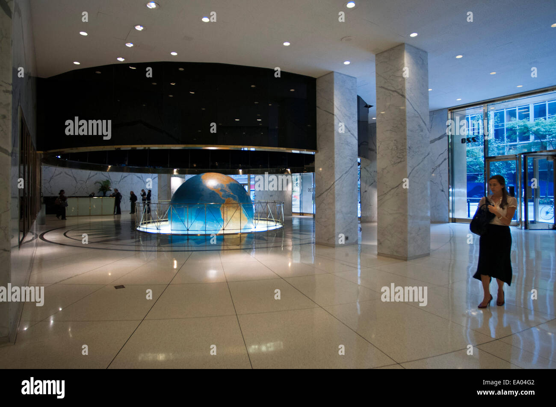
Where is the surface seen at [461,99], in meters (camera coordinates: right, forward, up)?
(7.22, 12.06, 4.08)

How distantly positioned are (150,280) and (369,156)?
13.2 m

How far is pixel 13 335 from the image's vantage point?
290cm

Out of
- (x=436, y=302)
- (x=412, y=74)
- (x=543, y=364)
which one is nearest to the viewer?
(x=543, y=364)

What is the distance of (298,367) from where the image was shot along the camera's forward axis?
2.44 m

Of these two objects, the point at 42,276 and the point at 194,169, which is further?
the point at 194,169

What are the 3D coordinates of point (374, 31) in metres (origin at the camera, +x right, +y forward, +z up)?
(1.96, 6.27, 3.51)

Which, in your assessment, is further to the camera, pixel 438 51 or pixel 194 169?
pixel 194 169

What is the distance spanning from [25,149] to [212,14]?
4089 mm

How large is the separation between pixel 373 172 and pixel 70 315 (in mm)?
14720

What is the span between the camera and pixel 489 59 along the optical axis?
7.95 m

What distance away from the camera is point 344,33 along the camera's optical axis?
6.40 meters

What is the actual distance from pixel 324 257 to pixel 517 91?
10190 mm

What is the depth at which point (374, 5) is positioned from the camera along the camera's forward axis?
5.44 metres

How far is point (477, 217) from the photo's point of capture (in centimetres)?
385

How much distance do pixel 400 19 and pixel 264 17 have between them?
2594mm

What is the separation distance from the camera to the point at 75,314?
3.51 metres

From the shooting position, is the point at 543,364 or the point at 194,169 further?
the point at 194,169

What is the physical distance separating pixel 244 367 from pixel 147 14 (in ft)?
20.6

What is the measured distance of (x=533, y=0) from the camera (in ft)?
17.5

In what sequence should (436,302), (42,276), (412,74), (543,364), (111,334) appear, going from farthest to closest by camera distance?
(412,74) > (42,276) > (436,302) > (111,334) > (543,364)

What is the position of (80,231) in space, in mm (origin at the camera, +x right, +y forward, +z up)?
(-6982, 10836, -981)

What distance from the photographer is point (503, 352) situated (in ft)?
8.73
